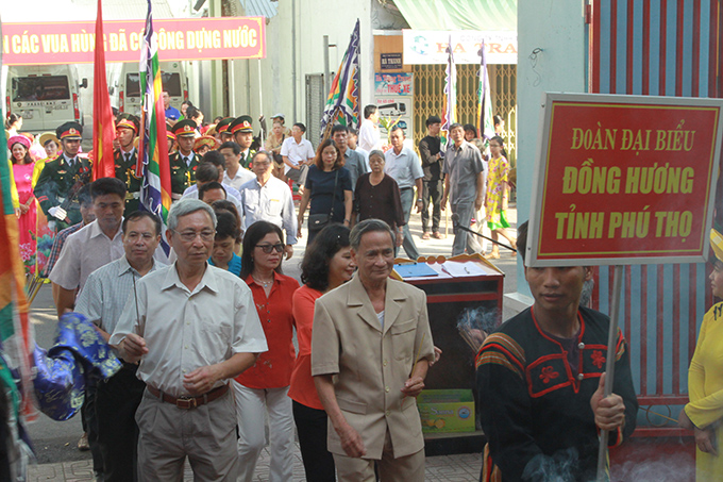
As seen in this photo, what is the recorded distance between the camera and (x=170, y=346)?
3.68m

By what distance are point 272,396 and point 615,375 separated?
2.41 metres

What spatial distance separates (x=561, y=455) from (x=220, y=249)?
3071mm

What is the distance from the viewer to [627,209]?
2.67 meters

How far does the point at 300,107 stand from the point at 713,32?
65.2ft

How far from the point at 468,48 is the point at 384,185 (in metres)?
10.3

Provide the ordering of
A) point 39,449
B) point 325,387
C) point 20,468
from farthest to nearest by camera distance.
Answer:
point 39,449, point 325,387, point 20,468

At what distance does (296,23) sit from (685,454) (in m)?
21.8

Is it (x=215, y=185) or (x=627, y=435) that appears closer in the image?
(x=627, y=435)

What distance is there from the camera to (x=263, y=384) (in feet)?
15.1

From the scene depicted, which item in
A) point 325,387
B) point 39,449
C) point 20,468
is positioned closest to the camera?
point 20,468

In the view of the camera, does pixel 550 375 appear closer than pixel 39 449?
Yes

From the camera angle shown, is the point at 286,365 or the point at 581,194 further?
the point at 286,365

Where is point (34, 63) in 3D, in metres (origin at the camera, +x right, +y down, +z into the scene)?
(-7.71, -4.18, 18.92)

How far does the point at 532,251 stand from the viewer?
2.56m

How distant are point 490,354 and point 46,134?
50.6 feet

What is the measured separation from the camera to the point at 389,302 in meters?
3.68

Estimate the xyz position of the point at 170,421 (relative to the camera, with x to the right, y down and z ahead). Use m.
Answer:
(-0.88, 0.83, 3.70)

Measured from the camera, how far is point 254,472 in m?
5.01

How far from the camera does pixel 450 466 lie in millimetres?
5277

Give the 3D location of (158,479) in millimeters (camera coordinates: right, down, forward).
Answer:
(-946, 1112, 3750)

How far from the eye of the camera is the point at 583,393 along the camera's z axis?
8.79 feet

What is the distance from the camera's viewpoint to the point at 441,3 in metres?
19.6
